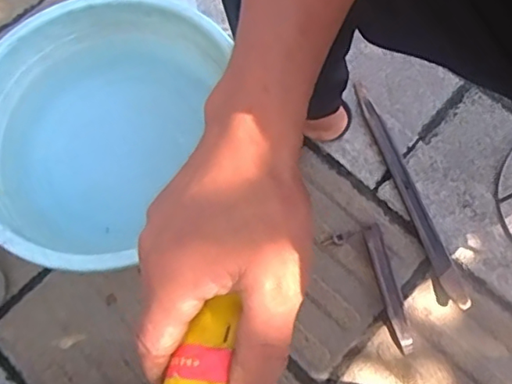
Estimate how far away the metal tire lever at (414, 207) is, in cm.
82.7
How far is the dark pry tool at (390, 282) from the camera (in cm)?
77.2
